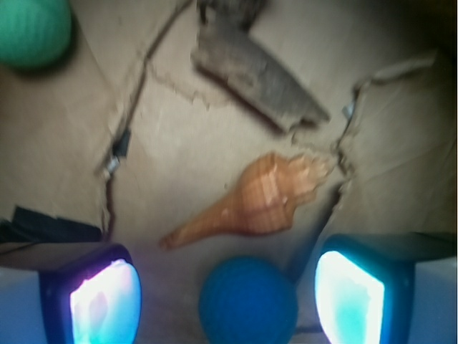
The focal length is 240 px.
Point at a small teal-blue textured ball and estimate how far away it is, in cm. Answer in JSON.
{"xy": [247, 301], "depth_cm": 8.7}
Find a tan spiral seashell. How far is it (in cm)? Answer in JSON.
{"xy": [260, 198], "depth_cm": 9.0}
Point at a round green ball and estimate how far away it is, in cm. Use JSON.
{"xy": [32, 29], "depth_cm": 8.2}
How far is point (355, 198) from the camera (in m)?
0.113
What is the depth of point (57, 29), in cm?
9.0
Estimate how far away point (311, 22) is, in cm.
10.8
